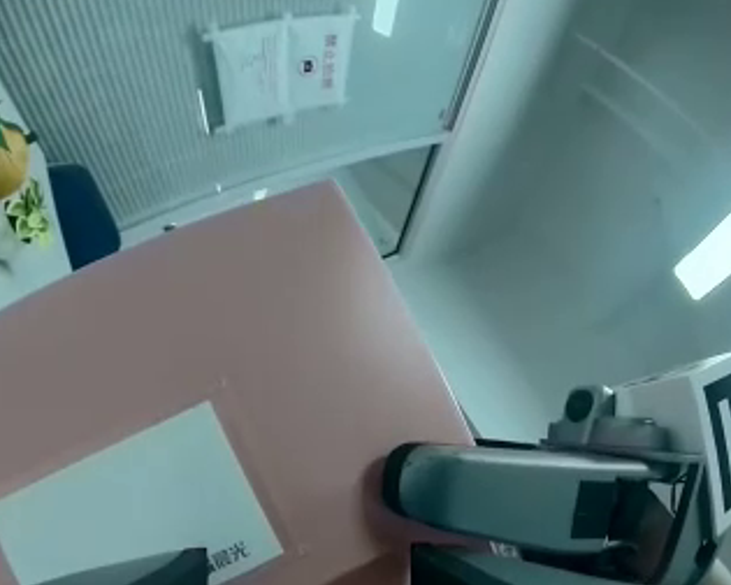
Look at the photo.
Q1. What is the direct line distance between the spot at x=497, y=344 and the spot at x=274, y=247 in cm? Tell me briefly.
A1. Best guess: 263.4 centimetres.

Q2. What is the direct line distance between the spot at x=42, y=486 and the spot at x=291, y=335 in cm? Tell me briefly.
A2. Best guess: 10.8 centimetres.

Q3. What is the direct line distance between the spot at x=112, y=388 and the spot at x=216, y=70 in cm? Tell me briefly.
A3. Best guess: 116.6 centimetres.

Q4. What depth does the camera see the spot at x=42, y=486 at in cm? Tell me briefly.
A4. 7.9 centimetres, roughly.

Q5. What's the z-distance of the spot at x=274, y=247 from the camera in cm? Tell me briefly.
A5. The depth is 13.5 centimetres.

